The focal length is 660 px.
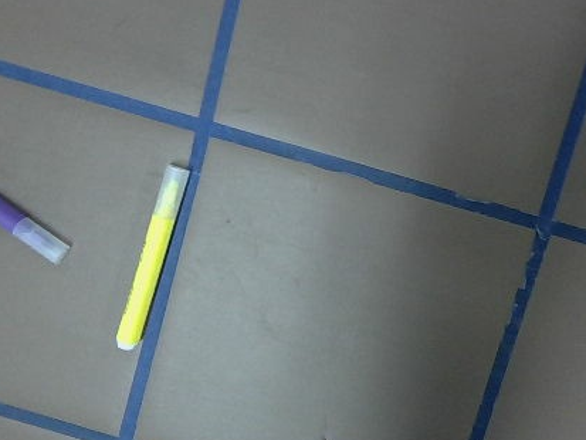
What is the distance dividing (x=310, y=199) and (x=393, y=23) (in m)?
0.130

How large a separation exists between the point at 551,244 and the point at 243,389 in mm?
239

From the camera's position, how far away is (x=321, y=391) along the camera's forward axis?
469mm

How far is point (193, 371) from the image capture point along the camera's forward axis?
0.476 metres

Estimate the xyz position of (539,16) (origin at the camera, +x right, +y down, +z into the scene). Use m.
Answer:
(0.161, -0.133, 0.421)

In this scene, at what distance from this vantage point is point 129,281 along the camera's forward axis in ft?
1.549

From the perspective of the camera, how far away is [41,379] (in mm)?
488

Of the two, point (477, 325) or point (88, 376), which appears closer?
point (477, 325)

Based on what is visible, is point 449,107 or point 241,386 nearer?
point 449,107

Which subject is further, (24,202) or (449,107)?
(24,202)

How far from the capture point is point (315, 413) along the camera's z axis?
47.1 centimetres

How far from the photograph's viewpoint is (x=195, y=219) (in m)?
0.462

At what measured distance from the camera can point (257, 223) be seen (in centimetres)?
45.8

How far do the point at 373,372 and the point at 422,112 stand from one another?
18.4 cm

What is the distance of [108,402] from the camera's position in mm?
486

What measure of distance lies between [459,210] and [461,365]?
11.0cm

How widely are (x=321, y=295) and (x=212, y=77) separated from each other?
0.548 feet

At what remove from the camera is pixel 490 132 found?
1.423ft

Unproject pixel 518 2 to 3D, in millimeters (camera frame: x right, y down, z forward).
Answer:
(147, -142, 422)

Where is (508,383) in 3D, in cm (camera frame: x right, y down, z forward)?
(15.2, 11.6, 45.4)

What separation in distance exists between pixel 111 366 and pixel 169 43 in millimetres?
231
